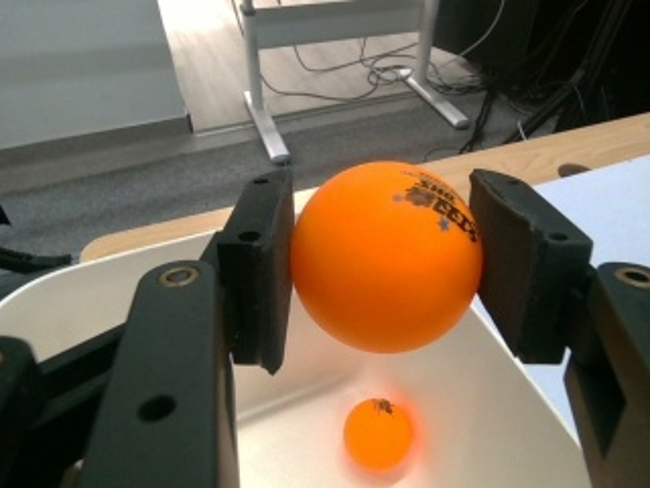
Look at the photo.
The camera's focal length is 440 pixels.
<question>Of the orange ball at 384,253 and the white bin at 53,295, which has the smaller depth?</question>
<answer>The orange ball.</answer>
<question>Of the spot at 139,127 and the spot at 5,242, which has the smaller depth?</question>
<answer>The spot at 5,242.</answer>
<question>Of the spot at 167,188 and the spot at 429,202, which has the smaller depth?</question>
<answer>The spot at 429,202.</answer>
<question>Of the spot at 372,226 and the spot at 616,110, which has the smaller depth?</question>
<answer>The spot at 372,226.</answer>
